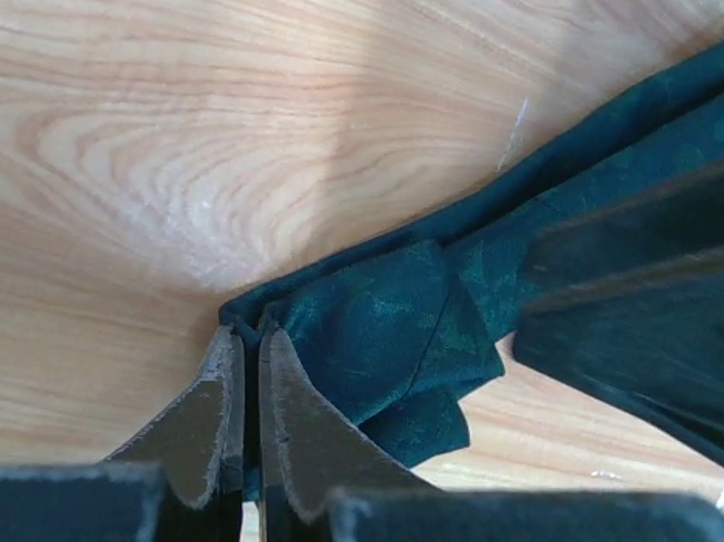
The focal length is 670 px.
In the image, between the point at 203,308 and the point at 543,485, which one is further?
the point at 543,485

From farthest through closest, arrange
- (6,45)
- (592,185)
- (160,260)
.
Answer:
(592,185) → (160,260) → (6,45)

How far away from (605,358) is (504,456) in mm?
100

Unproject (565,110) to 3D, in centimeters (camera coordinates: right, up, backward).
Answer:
(5.9, 4.8, -20.9)

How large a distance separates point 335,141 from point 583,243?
0.06 metres

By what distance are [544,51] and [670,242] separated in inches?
2.81

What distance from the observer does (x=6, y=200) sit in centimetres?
12.5

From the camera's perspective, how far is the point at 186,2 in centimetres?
13.9

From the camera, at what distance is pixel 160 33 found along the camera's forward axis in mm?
137

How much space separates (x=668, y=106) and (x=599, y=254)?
0.09 metres

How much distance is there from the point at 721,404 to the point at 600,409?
0.12m

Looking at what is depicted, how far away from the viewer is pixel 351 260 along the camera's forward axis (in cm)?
17.3

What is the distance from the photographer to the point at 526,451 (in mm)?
228

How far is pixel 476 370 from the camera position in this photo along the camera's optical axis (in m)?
0.17

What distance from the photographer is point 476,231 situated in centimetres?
19.2

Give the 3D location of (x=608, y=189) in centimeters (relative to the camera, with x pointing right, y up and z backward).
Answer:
(7.3, 2.5, -21.6)

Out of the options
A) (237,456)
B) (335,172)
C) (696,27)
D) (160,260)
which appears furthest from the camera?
(696,27)

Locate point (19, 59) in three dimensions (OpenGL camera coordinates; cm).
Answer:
(-6.7, 4.2, -12.2)

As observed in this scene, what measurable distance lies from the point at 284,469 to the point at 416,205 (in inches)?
4.64

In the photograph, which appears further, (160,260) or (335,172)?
(335,172)

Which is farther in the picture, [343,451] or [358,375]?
[358,375]

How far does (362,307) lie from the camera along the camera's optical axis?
0.16 metres

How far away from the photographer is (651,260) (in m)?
0.16
